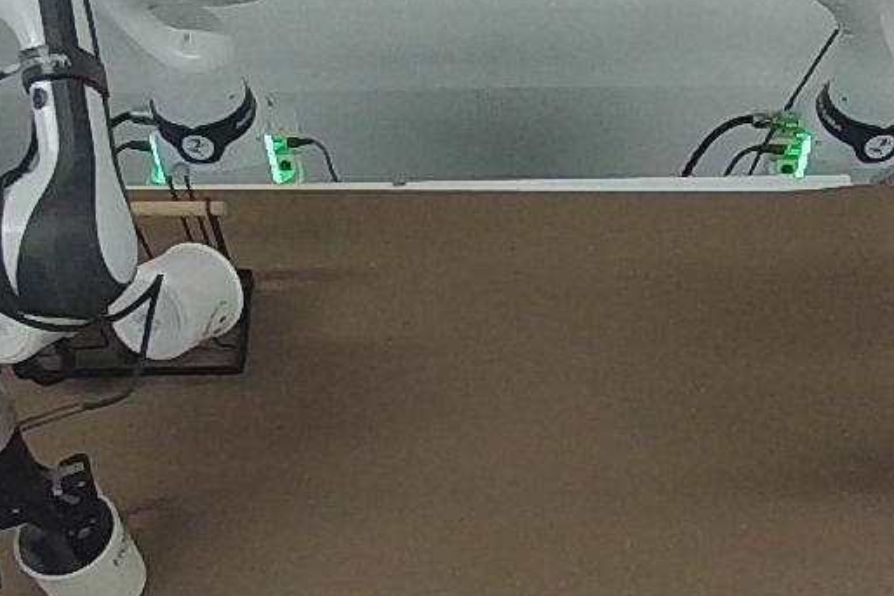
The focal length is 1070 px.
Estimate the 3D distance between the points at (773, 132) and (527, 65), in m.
0.576
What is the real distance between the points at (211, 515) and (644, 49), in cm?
121.2
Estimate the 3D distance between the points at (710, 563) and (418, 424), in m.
0.313
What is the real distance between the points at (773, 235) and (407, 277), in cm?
41.4
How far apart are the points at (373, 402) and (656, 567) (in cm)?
32.7
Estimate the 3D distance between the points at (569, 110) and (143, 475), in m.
1.191
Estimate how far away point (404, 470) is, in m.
1.020
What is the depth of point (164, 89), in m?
1.226
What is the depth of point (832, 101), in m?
1.321
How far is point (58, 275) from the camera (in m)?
0.685
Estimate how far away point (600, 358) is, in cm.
110.3
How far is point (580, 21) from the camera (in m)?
1.790
